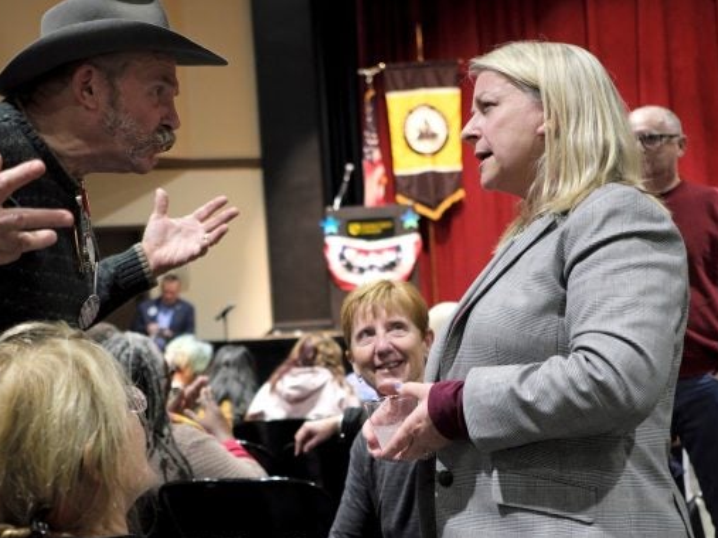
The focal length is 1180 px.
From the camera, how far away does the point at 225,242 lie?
1166 centimetres

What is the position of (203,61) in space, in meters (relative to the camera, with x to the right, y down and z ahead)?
(-0.28, -0.38, 2.14)

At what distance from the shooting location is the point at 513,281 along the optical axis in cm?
187

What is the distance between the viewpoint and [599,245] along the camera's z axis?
178 centimetres

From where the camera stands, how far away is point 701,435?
3769mm

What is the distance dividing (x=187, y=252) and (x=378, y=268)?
817cm

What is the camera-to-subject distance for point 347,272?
10.5 meters

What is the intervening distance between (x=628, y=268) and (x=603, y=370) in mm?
170

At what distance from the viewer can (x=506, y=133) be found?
77.4 inches

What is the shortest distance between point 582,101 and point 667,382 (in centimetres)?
47

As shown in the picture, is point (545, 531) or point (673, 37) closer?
point (545, 531)

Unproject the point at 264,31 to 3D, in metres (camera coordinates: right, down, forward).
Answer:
(-0.92, -2.31, 11.45)

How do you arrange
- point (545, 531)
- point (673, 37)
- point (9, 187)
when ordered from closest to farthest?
point (9, 187) < point (545, 531) < point (673, 37)

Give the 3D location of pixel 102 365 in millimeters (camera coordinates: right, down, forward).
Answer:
(-305, 116, 1391)

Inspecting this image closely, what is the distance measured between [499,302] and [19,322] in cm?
74

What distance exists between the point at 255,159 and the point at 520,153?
9.81 meters

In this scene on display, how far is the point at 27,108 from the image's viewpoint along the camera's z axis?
6.40 ft

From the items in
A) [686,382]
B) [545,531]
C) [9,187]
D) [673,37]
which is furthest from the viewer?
[673,37]

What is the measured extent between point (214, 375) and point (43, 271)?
537 centimetres

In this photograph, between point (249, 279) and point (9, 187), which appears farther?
point (249, 279)

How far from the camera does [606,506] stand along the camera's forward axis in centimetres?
176

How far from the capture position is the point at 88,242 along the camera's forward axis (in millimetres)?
1933

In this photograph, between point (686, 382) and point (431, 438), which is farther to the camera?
point (686, 382)
